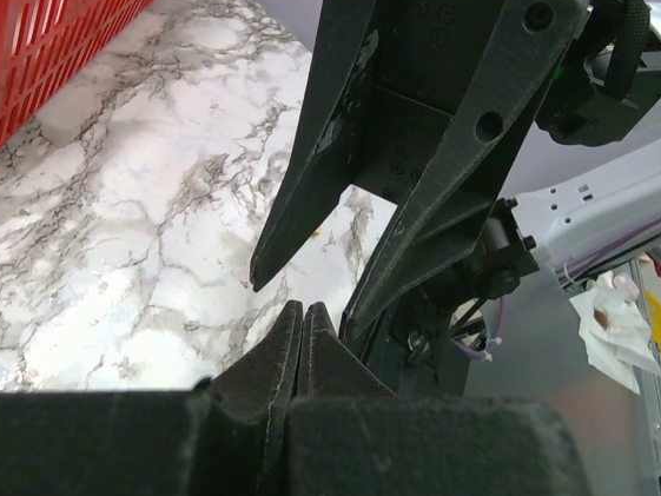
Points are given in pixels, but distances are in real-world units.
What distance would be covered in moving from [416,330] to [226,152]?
11.24 inches

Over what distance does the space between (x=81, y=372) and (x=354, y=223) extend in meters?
0.340

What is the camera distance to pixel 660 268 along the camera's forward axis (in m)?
1.238

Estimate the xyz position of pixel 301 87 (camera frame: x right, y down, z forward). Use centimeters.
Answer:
(-4.1, -22.1, 64.0)

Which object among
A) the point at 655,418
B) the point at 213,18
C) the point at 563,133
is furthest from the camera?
the point at 655,418

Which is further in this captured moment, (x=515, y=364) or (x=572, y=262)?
(x=572, y=262)

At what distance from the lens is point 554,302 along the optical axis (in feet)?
2.468

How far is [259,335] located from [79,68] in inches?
11.42

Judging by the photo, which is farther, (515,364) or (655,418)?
(655,418)

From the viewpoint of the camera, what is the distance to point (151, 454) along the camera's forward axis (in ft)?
0.102

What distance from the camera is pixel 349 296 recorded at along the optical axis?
0.496m

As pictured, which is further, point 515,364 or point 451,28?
point 515,364

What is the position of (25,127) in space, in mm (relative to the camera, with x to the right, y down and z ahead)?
(-253, -100, 378)

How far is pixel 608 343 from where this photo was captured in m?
0.770

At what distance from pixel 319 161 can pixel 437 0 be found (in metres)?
0.067

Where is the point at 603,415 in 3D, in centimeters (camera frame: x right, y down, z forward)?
(40.2, 24.6, 67.2)

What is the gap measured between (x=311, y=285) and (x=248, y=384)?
1.286 feet

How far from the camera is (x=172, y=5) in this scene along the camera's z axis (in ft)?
1.866

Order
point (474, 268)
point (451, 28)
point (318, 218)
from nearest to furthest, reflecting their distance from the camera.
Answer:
point (451, 28) < point (318, 218) < point (474, 268)

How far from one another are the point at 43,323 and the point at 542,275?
2.370 feet

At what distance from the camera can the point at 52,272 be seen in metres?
0.333

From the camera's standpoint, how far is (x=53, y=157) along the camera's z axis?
1.242ft

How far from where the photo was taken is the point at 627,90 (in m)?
0.239
